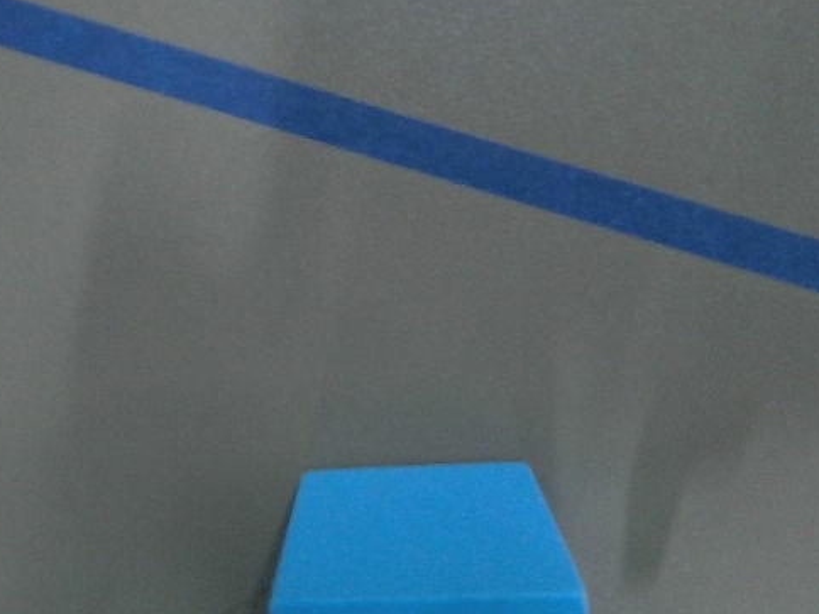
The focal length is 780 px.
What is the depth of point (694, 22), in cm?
15.3
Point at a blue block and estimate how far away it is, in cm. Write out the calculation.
Position in the image: (418, 569)
Edge pixels: (280, 567), (574, 567)
Size in pixels = 574 - 280 = 294 px
Actual size ≈ 4.7 cm
Depth = focal length · actual size / size in pixels = 780 · 4.7 / 294 = 12.5 cm
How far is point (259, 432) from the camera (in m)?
0.168
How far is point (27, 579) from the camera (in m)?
0.174
